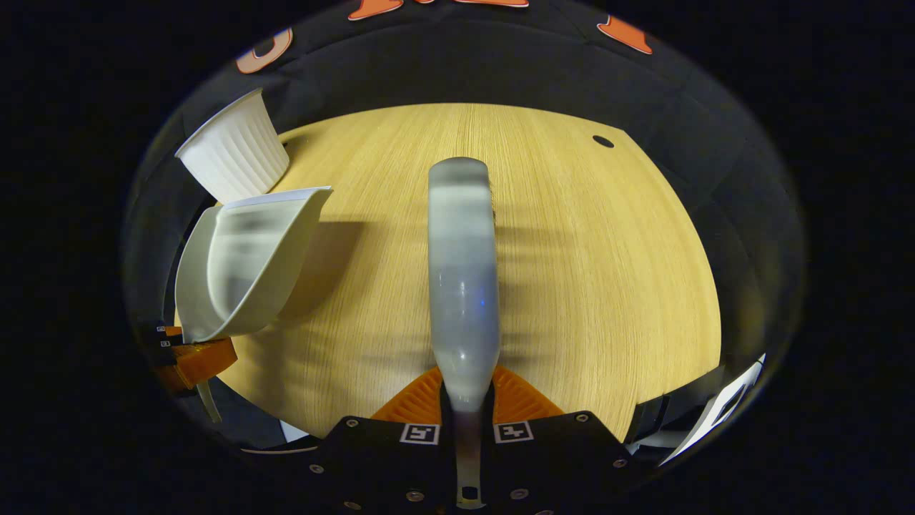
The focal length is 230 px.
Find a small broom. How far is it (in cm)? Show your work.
Location: (462, 271)
Edge pixels: (432, 334), (499, 331)
Apparent size = sqrt((499 - 432)^2 + (334 - 331)^2) = 67 px
True size ≈ 3.2 cm
Depth = focal length * true size / apparent size = 230 * 3.2 / 67 = 11.0 cm
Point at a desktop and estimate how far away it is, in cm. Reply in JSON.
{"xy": [587, 271], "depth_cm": 18.9}
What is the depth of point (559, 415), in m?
0.067
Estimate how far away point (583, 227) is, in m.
0.213
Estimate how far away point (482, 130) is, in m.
0.305
